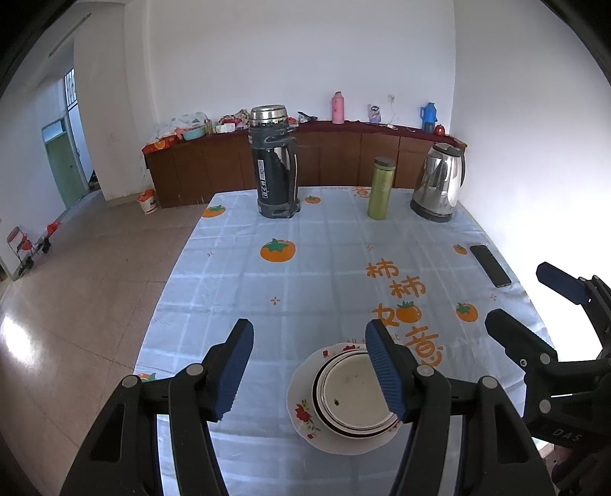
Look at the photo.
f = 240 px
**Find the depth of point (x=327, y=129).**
2043 millimetres

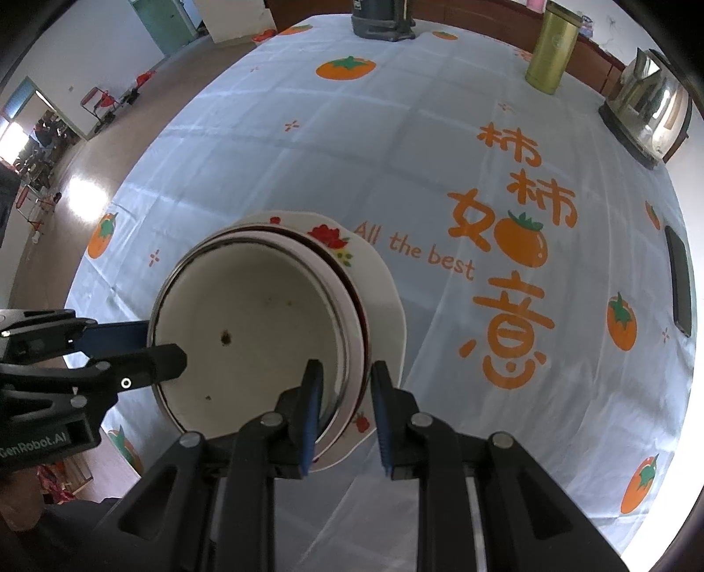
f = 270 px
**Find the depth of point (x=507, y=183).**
212 millimetres

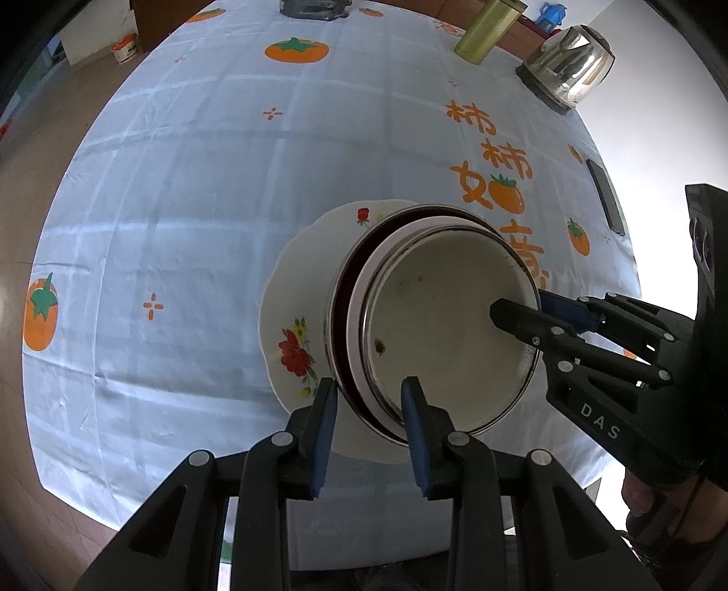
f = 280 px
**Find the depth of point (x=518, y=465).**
67 millimetres

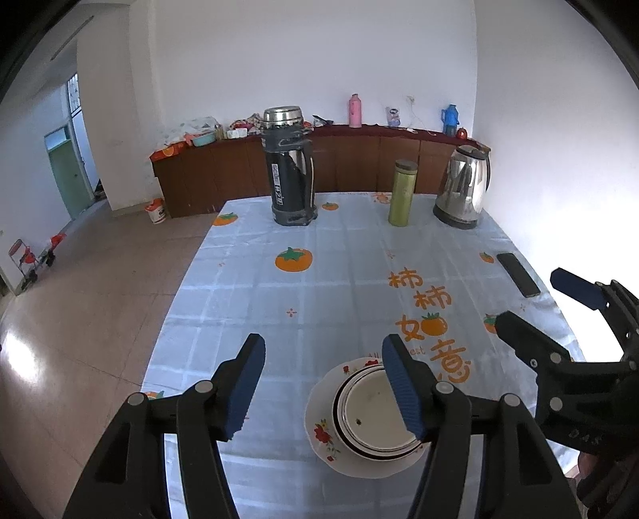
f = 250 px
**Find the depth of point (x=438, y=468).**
47 millimetres

